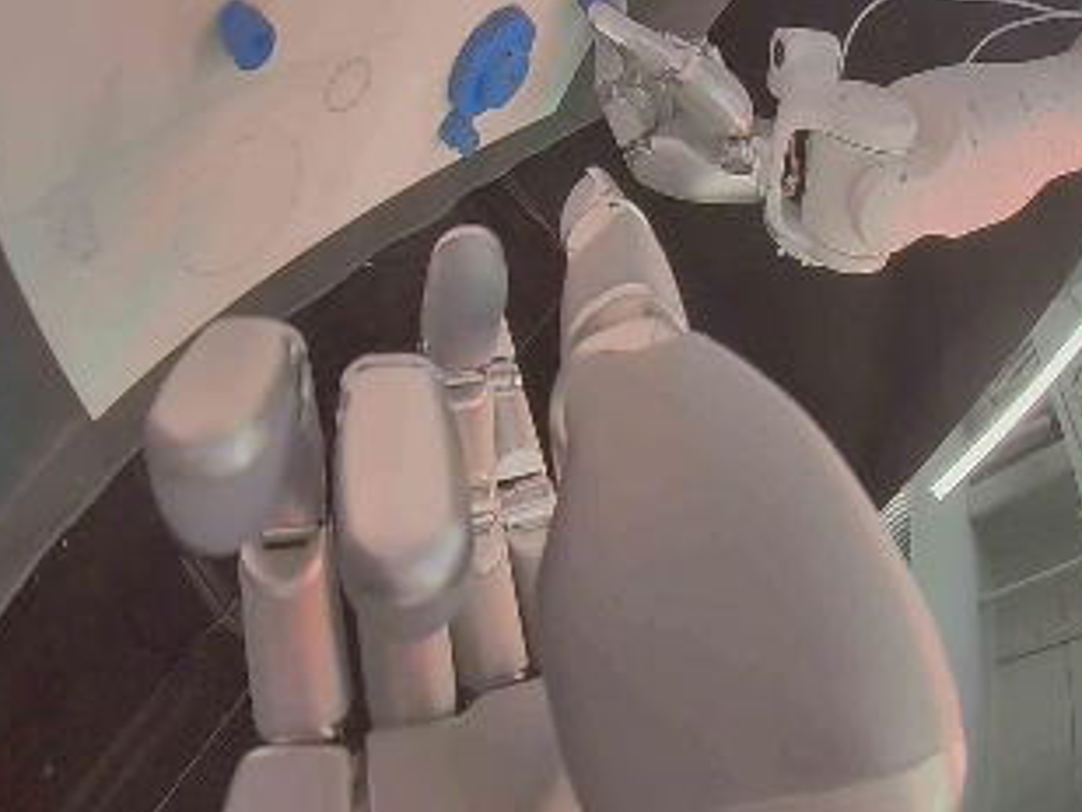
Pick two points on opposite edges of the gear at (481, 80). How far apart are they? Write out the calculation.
Physical size ≈ 7.8 cm
Edges: (443, 139), (526, 14)
Size in the image = √((526 − 443)² + (139 − 14)²) = 150 px
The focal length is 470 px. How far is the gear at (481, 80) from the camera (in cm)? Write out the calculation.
Distance = focal length × physical size / size in the image = 470 × 7.8 / 150 = 24.4 cm
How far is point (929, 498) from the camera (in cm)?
197.7
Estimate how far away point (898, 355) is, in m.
1.087
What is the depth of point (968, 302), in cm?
99.7
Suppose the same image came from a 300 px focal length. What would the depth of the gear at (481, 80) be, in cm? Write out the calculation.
Distance = focal length × physical size / size in the image = 300 × 7.8 / 150 = 15.6 cm
